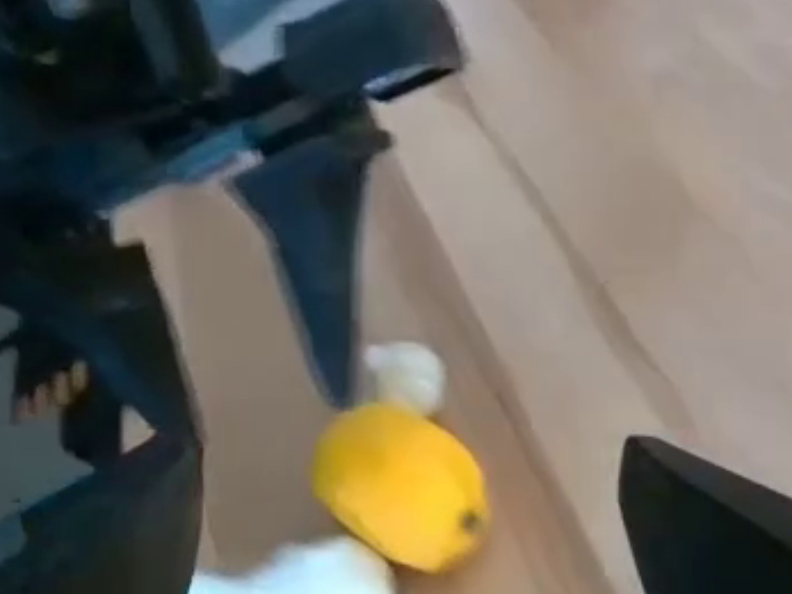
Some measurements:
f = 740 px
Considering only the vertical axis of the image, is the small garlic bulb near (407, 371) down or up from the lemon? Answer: Up
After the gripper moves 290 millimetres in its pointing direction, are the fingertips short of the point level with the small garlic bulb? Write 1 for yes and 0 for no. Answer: 0
